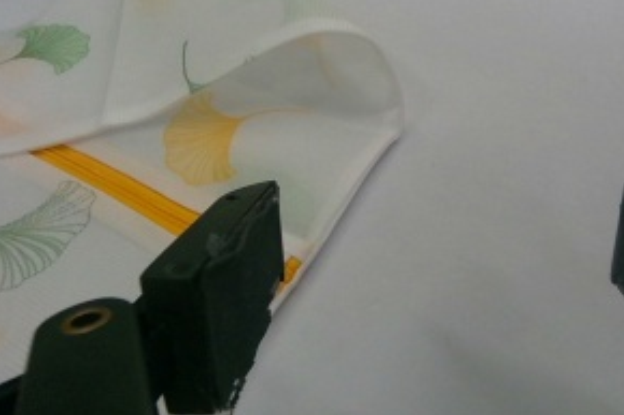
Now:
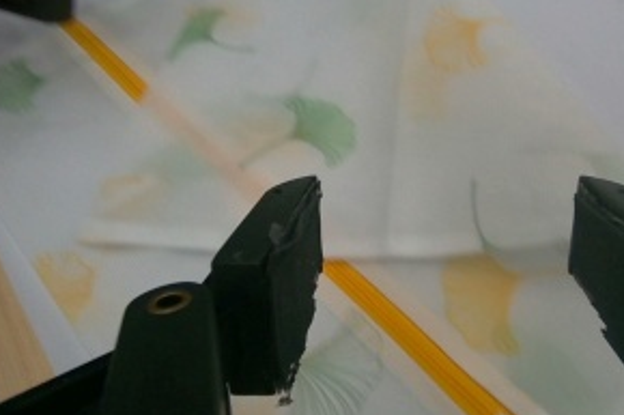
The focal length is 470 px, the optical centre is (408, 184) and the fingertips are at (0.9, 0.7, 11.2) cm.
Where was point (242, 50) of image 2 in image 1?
out of view
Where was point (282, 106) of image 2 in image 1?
[13, 36]
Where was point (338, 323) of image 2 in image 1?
[47, 194]
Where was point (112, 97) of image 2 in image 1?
out of view
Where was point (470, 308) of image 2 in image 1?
[191, 154]
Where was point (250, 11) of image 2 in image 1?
out of view
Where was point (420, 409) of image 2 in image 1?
[127, 241]
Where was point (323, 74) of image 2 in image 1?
[62, 4]
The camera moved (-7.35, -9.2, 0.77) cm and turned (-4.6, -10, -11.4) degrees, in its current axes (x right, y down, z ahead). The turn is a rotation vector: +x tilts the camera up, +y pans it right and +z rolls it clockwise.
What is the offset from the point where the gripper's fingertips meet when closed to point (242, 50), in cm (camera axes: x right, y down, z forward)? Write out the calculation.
In image 1: out of view, so can't triangulate
Depth by eye ≈ 29.5 cm
Right of the camera = (x - centre x) · depth / focal length = (242 - 408) · 29.5 / 470 = -10.4 cm
Down from the camera = (y - centre y) · depth / focal length = (50 - 184) · 29.5 / 470 = -8.4 cm
Offset = (right, down, depth) - fingertips = (-10.4, -8.4, 29.5) - (0.9, 0.7, 11.2) = (-11.3, -9.1, 18.3) cm
Between the fingers? no
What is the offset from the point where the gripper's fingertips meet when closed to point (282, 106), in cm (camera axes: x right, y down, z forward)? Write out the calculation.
In image 1: (13, 36)
Lens distortion: small
With the camera's turn undone = (13, 36) rotated by (4.6, 10, 11.4) degrees = (162, -49)
Disparity in y = -49 - 106 = -155 px
Pixels from centre = -49 - 184 = -233 px
Depth = (focal length · move down - pixels from centre · move ahead) / disparity = (470 · (-9.2) - (-233) · 0.77) / (-155) = (-4324 - (-179.41)) / (-155) = -4144.59 / (-155) = 26.7 cm
Right of the camera = (x - centre x) · depth / focal length = (282 - 408) · 26.7 / 470 = -7.2 cm
Down from the camera = (y - centre y) · depth / focal length = (106 - 184) · 26.7 / 470 = -4.4 cm
Offset = (right, down, depth) - fingertips = (-7.2, -4.4, 26.7) - (0.9, 0.7, 11.2) = (-8.1, -5.1, 15.5) cm
Between the fingers? no
